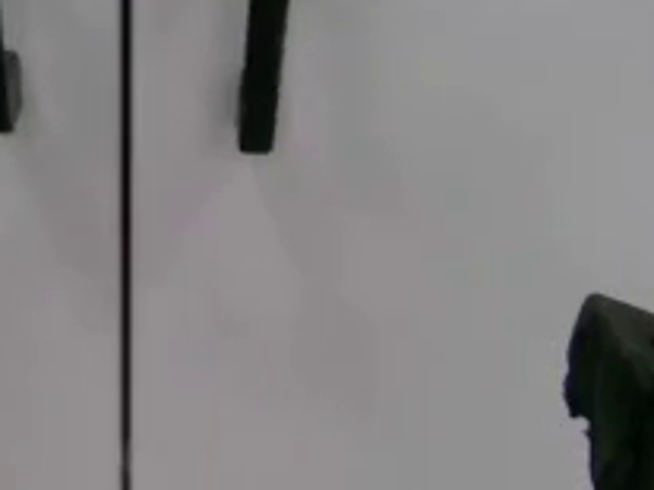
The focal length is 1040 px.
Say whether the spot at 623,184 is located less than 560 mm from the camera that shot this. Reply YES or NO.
YES.

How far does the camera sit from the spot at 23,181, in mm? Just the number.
327

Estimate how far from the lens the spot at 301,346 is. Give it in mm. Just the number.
381

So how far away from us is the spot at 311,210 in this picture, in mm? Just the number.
347

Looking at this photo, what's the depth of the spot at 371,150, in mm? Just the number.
335

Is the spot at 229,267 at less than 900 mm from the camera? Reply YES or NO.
YES.

